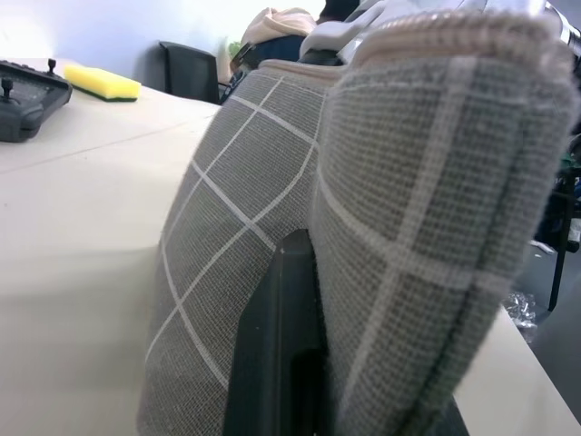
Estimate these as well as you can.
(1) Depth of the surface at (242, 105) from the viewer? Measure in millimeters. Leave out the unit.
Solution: 136
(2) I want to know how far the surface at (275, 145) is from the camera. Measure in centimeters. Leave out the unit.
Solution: 11.3
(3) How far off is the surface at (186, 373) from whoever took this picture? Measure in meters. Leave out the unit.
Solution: 0.094
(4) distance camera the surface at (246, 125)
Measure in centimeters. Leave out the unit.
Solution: 12.8
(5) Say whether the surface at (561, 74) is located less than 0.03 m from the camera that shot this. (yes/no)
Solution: No
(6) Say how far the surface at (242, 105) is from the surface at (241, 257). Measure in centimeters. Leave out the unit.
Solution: 6.5
